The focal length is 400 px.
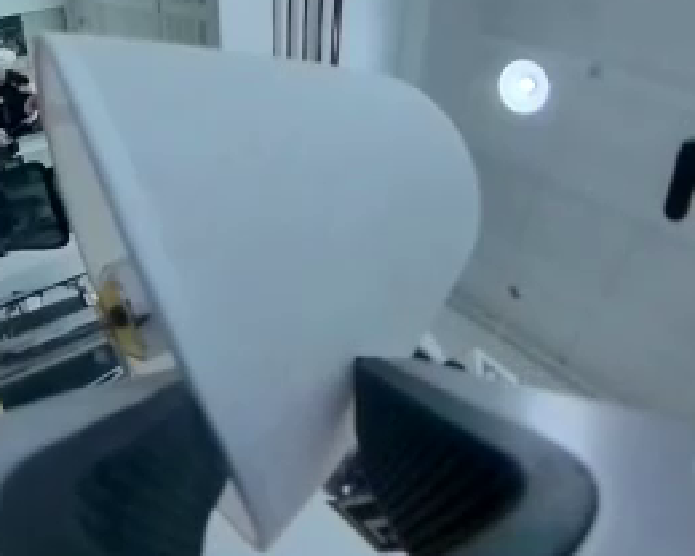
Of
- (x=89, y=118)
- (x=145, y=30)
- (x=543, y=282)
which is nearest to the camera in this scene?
(x=89, y=118)

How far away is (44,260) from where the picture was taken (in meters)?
2.050

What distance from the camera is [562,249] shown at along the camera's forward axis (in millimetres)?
4424

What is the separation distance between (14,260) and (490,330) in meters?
5.294

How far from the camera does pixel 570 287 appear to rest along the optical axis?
4.574m

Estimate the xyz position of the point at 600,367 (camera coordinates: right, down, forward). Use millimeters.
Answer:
(3058, 1192, 4778)

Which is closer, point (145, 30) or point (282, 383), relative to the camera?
point (282, 383)

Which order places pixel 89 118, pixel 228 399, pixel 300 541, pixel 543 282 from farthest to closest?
pixel 543 282 → pixel 300 541 → pixel 228 399 → pixel 89 118

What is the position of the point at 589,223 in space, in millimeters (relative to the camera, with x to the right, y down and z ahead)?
(2571, -467, 4072)

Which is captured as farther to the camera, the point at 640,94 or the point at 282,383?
the point at 640,94

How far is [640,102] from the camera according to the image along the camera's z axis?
313.4 cm

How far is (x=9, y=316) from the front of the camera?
1.865 m

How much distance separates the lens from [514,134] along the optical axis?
4089 mm

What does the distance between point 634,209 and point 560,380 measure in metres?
2.300

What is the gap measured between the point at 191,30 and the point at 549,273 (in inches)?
179.16

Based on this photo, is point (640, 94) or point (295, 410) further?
point (640, 94)

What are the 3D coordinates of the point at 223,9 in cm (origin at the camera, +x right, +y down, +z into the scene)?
(-77.0, -171.9, 211.4)

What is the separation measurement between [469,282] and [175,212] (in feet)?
18.627

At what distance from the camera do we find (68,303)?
204.3 centimetres

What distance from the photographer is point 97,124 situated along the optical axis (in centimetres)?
5.7

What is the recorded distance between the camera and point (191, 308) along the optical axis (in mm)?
72

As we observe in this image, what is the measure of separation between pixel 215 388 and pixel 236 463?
19 millimetres

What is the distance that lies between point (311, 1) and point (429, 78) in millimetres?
2119
